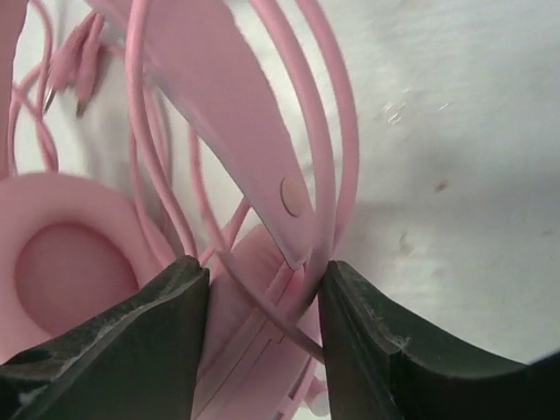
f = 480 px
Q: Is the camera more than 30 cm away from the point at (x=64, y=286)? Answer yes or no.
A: No.
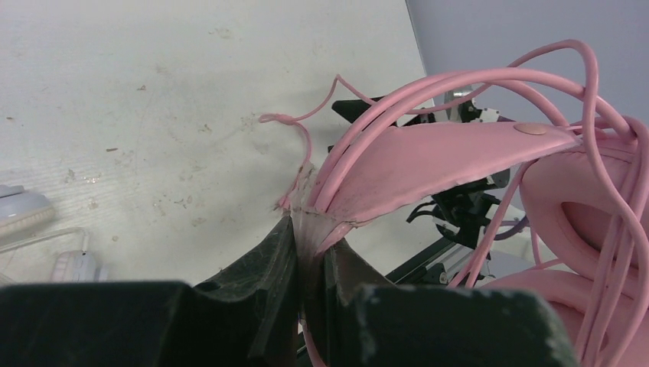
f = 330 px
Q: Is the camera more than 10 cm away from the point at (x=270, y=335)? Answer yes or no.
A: No.
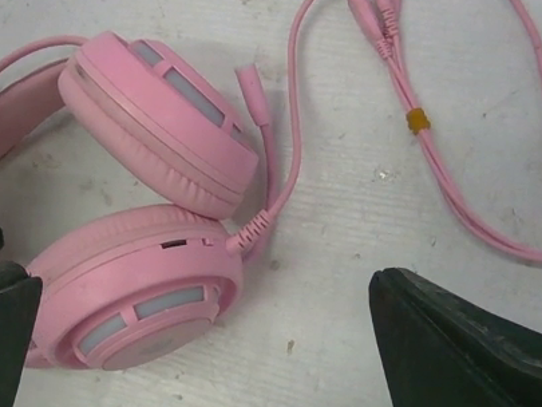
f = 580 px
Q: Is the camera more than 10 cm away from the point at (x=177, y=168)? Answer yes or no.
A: Yes.
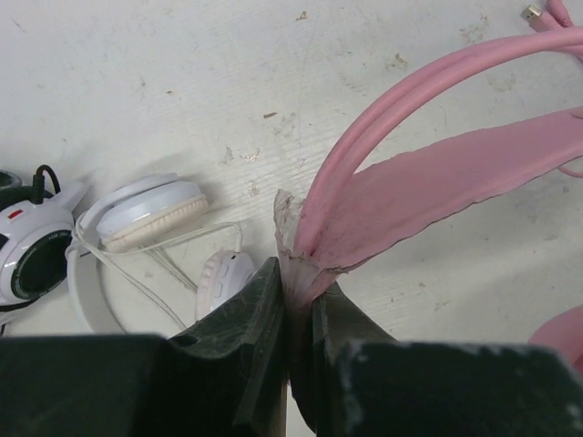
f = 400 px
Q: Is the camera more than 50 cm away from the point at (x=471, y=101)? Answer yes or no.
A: No.
